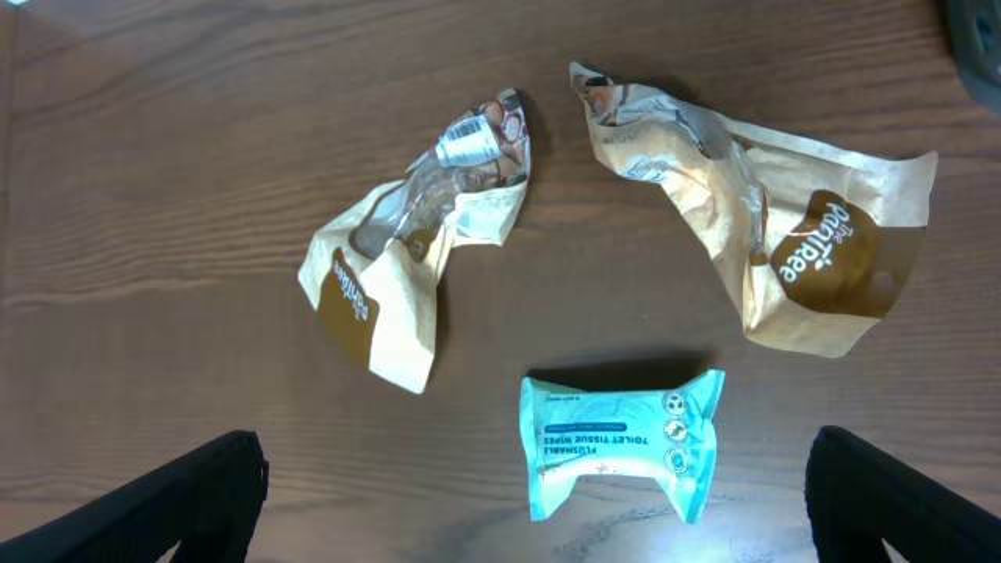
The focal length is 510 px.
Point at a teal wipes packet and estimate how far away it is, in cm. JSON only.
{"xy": [631, 432], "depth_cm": 28.4}
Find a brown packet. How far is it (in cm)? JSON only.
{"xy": [377, 257], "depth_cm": 33.5}
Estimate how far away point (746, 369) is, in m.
0.311
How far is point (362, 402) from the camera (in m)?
0.390
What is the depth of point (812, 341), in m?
0.239
